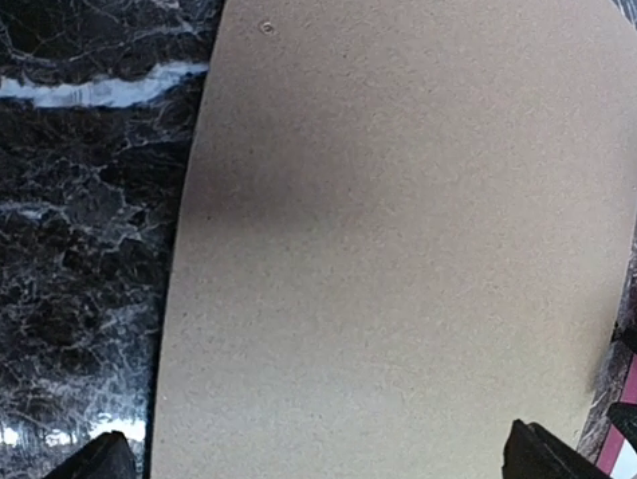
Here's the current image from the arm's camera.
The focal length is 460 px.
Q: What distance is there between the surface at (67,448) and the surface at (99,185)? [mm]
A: Somewhere around 79 mm.
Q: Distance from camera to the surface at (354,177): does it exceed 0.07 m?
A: Yep
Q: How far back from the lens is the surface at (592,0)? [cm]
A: Looks like 21.2 cm.
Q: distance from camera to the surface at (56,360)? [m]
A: About 0.109 m from the camera.
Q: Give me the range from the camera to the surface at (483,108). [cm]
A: Close to 17.2 cm.
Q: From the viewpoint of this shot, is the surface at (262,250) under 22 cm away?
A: Yep
